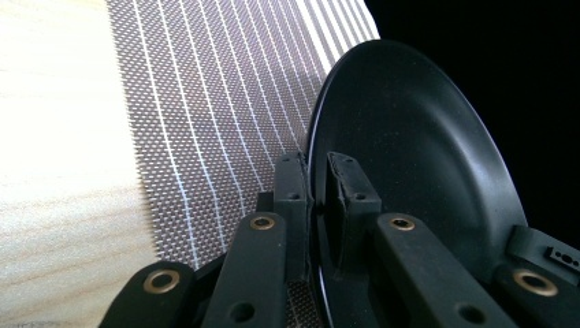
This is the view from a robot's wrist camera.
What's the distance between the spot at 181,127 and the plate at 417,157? 6.0 inches
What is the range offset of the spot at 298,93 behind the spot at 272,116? 1.1 inches
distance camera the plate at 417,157 7.9 inches
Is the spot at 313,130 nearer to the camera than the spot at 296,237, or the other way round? The spot at 296,237
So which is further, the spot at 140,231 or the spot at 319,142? The spot at 319,142
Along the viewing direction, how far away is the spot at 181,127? 5.2 inches
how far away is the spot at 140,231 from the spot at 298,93 5.3 inches
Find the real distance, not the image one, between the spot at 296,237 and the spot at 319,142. 2.2 inches
